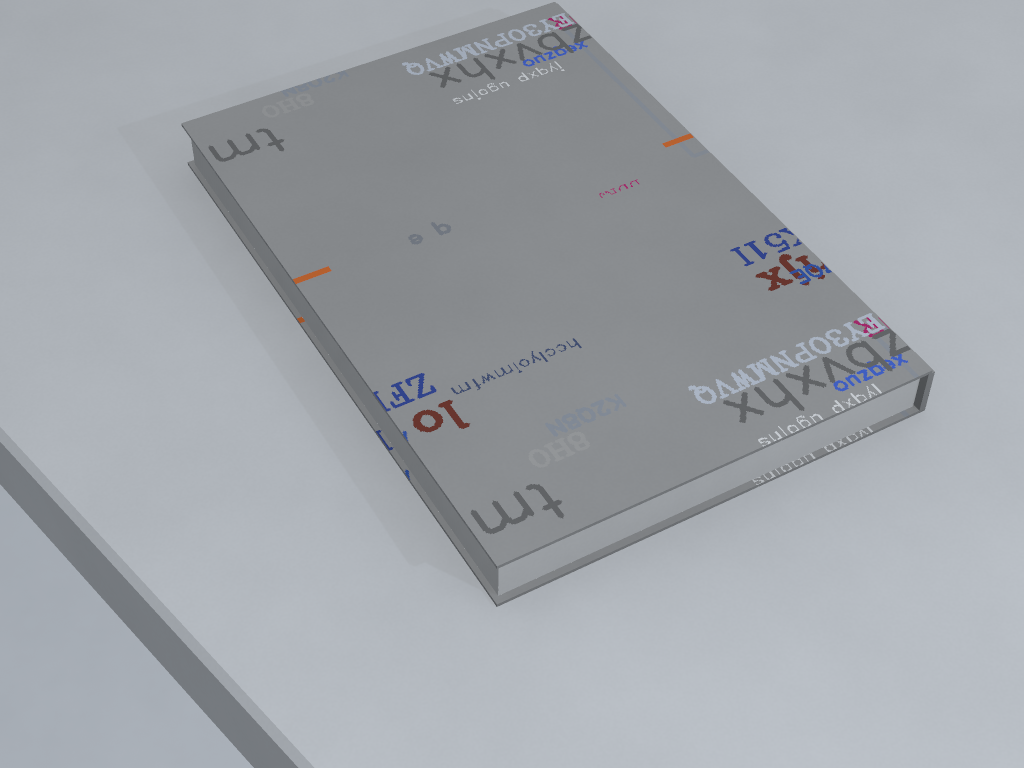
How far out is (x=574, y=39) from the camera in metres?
0.54

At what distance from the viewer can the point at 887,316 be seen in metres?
0.47

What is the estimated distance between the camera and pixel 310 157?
0.49m

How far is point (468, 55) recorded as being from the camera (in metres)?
0.53

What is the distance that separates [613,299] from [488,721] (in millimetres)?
123

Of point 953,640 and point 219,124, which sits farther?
point 219,124

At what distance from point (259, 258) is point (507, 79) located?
0.10m

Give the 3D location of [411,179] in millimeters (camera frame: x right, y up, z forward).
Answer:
(-28, 57, 489)

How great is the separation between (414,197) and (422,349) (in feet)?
0.19

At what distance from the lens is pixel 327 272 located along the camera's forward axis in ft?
1.52

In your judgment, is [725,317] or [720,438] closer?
[720,438]

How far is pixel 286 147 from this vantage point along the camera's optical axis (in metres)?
0.50

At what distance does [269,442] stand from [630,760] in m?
0.13

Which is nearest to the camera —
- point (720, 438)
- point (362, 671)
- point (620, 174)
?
point (362, 671)

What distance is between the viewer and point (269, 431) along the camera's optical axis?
444mm

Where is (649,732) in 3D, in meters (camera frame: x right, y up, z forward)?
(0.030, -0.076, 0.384)

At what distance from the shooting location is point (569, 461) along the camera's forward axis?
1.369 ft
